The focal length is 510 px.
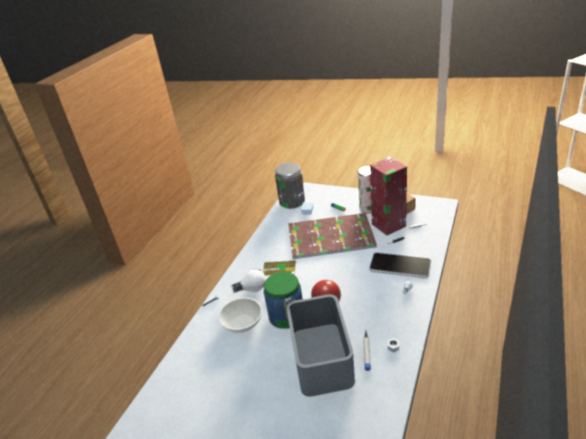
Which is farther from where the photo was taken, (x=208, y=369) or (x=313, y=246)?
(x=313, y=246)

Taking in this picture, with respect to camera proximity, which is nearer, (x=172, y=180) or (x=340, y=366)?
(x=340, y=366)

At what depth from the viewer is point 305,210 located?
1.534 m

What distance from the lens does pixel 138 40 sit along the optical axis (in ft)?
7.704

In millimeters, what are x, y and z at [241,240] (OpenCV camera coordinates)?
(-248, 104, 2516)

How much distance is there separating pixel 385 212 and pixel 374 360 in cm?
43.8

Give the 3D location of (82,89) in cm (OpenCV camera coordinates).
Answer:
(-83.5, -51.7, 207.5)

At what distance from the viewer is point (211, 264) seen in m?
2.394

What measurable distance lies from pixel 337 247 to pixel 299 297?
27.8 cm

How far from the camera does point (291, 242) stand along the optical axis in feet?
4.669

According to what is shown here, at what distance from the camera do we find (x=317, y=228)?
57.57 inches

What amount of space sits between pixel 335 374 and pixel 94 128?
1.625 meters

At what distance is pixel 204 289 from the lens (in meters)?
2.256

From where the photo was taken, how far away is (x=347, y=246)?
1.382 m

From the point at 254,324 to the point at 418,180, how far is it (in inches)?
72.93

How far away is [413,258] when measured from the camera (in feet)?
4.305

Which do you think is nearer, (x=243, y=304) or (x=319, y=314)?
(x=319, y=314)

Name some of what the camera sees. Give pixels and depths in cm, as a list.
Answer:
- jar [281, 297]: 111.7 cm
- bulb [249, 282]: 125.7 cm
- phone [400, 265]: 129.6 cm
